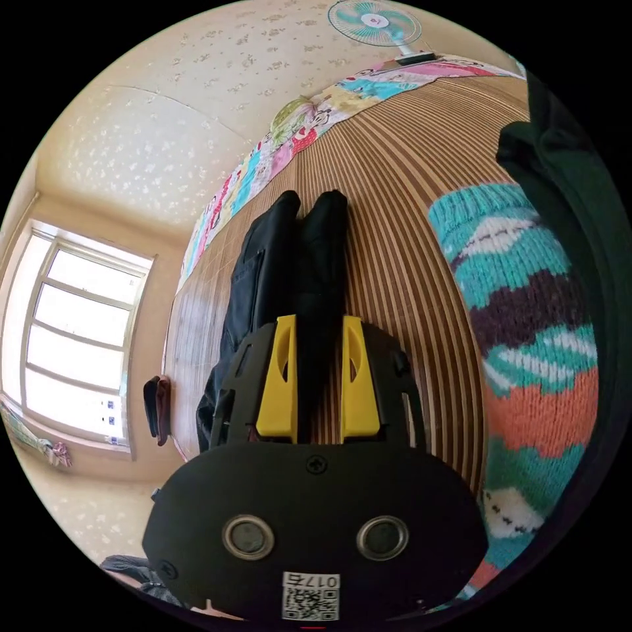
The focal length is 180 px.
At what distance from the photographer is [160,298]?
46.46 inches

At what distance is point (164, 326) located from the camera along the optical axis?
1.173m

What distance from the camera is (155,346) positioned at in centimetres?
109.8

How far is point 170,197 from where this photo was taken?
0.881 metres

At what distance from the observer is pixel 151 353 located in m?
1.060

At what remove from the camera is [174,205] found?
959 millimetres

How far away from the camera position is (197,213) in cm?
107.4

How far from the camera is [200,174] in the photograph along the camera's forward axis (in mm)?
784

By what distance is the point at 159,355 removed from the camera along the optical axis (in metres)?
1.108
